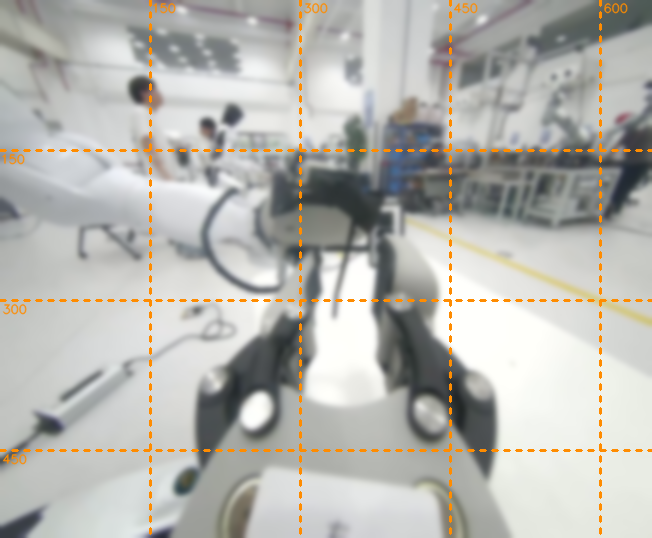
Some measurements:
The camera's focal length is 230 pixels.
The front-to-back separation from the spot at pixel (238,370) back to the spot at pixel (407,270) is 0.03 meters.
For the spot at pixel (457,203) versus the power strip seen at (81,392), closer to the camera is the power strip seen at (81,392).
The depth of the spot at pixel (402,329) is 0.08 meters.
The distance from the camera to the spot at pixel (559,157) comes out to 3.15 meters.
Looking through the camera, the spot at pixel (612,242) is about 2.74 meters away.
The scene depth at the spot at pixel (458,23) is 4.81 meters.
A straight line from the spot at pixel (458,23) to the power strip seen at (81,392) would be 7.53 meters long.
